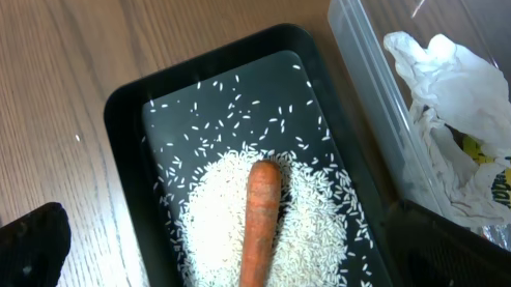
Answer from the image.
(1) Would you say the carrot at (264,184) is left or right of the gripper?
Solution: Right
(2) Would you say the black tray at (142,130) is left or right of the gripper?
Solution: Left
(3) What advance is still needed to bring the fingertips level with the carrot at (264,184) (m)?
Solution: 0.139 m
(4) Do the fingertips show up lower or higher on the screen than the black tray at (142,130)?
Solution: Lower
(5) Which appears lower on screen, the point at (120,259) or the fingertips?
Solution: The point at (120,259)
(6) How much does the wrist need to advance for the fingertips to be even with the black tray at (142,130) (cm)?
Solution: 20.3 cm
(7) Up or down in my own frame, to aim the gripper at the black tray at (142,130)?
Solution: Down
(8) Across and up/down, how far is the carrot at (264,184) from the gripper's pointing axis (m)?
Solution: 0.032 m to the right and 0.104 m down
